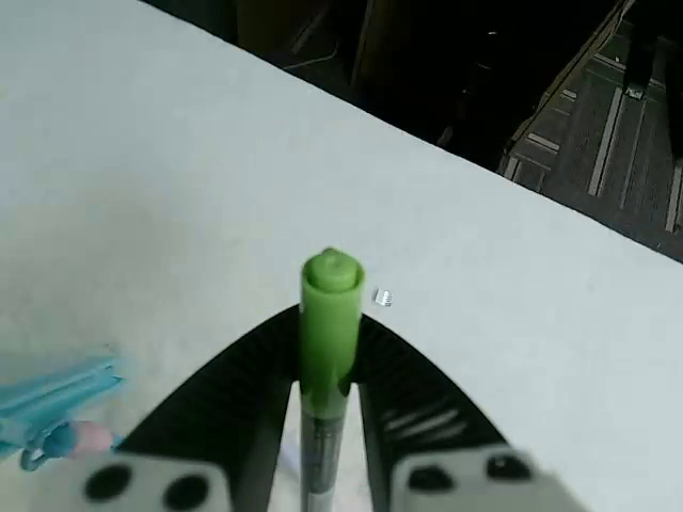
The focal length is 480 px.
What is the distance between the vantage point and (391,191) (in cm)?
42.6

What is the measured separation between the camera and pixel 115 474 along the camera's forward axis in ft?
0.26

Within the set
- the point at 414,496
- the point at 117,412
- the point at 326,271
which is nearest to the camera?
the point at 414,496

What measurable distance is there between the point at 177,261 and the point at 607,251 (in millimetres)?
370

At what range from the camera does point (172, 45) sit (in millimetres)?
460

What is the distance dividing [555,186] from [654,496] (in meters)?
1.20

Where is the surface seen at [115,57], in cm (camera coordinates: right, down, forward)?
(-21.9, -18.4, 44.4)

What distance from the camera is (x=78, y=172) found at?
1.277 feet

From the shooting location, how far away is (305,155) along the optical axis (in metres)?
0.43

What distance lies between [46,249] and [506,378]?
1.178 feet

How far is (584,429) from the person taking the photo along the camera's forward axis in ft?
1.20

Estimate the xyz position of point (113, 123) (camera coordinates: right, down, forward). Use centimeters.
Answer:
(-20.6, -11.4, 41.4)

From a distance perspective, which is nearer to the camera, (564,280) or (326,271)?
(326,271)

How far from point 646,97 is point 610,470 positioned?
5.459 feet

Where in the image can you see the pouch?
(54, 401)

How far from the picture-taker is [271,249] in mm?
383

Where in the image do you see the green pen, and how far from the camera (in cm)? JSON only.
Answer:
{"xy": [326, 310], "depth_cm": 11.2}

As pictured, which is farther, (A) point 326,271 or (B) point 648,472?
(B) point 648,472

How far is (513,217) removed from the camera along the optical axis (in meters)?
0.43
